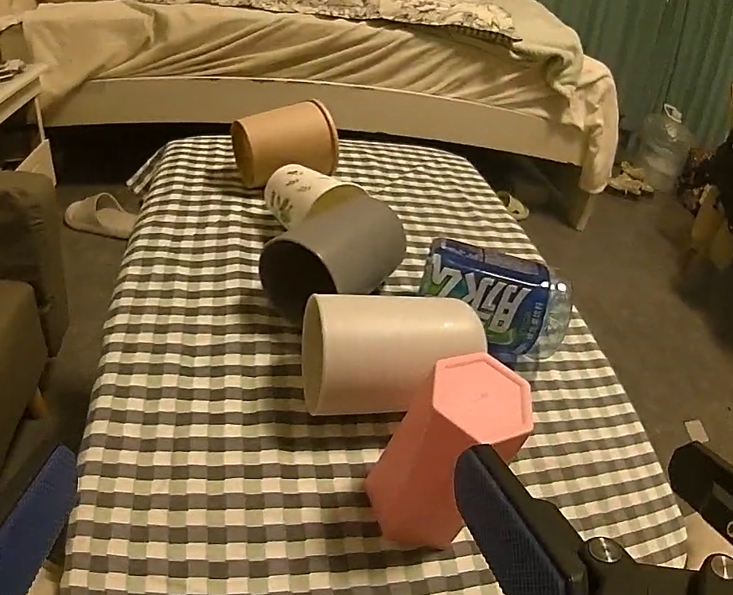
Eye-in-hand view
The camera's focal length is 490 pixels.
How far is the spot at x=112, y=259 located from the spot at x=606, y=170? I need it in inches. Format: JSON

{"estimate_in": 62.5}

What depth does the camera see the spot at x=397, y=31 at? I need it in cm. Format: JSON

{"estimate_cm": 122.3}

